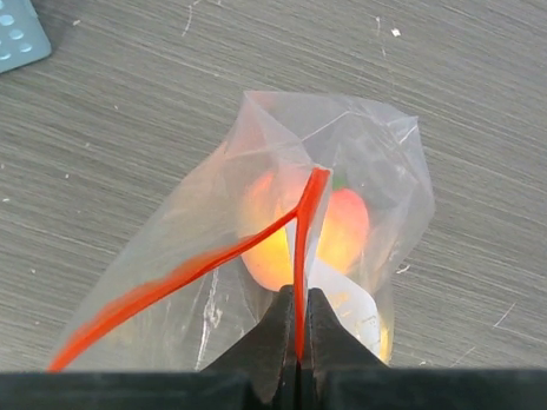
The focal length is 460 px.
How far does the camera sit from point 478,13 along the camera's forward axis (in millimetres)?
429

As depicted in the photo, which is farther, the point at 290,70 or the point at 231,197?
the point at 290,70

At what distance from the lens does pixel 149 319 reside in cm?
34.8

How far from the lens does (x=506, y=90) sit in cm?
41.1

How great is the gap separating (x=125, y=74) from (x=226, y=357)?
1.072ft

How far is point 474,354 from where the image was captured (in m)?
0.344

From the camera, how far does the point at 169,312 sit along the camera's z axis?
35.1 centimetres

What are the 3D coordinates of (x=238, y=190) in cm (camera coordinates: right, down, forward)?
(-2.6, -1.1, 36.2)

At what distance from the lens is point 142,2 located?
15.31 inches

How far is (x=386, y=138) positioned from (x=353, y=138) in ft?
0.096

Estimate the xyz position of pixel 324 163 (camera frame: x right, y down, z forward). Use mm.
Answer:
(43, -34, 384)

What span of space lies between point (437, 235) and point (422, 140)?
8.1 cm

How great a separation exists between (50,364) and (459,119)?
1.209ft

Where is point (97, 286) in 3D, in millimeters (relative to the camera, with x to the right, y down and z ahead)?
(-123, 58, 328)

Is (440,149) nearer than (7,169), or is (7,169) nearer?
(7,169)

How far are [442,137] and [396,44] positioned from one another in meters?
0.092

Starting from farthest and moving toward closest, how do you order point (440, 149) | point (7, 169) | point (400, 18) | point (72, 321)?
point (400, 18), point (440, 149), point (7, 169), point (72, 321)

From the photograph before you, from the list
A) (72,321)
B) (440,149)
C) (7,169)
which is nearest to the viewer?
(72,321)

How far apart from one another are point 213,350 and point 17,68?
25.3 centimetres

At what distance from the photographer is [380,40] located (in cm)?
40.8

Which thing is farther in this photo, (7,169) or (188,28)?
(188,28)

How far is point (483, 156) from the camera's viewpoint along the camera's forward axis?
0.391m

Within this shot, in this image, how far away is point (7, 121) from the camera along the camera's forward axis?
1.149 ft
